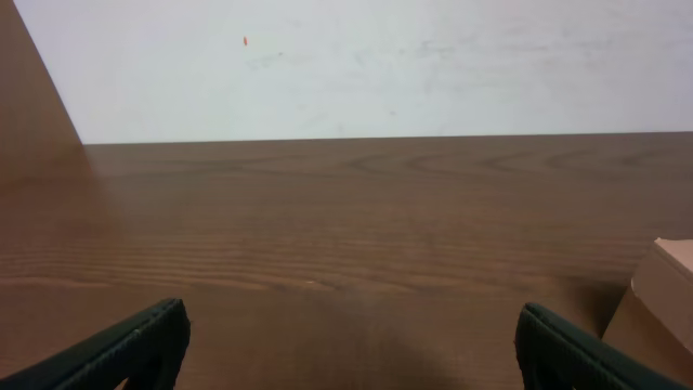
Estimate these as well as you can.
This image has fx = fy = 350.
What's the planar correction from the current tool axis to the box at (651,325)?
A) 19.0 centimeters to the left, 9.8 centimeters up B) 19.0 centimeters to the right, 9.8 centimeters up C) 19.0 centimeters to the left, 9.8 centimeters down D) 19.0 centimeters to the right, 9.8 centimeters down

D)

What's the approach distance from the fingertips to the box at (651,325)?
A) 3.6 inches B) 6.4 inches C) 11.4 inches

A)

